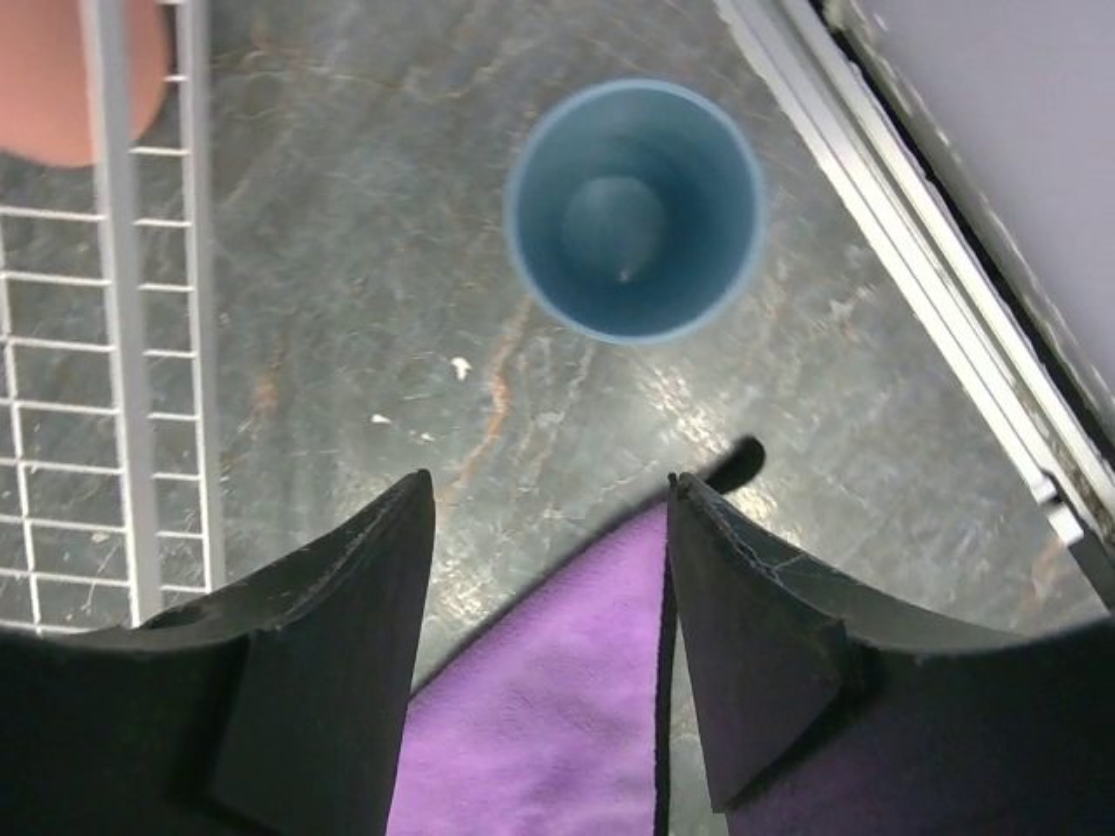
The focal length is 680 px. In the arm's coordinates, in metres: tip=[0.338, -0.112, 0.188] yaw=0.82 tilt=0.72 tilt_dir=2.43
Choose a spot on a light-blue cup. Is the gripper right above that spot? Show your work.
Light-blue cup: pixel (633, 199)
Where the gripper would land: (562, 391)
Error right in the picture ≈ 0.031 m
Error up in the picture ≈ 0.087 m
Picture right, in the arm's axes = (cos(yaw), sin(yaw)) = (cos(0.82), sin(0.82)) = (0.682, 0.731)
Picture up, in the arm's axes = (-sin(yaw), cos(yaw)) = (-0.731, 0.682)
Move = error right × picture right + error up × picture up = 0.031 × (0.682, 0.731) + 0.087 × (-0.731, 0.682) = (-0.042, 0.082) m
Target = tip + move = (0.338, -0.112) + (-0.042, 0.082) = (0.296, -0.030) m
Distance to move = √((-0.042)² + 0.082²) = 0.092 m
Lined up (within 0.02 m)? 0.092 ≥ 0.02, so no
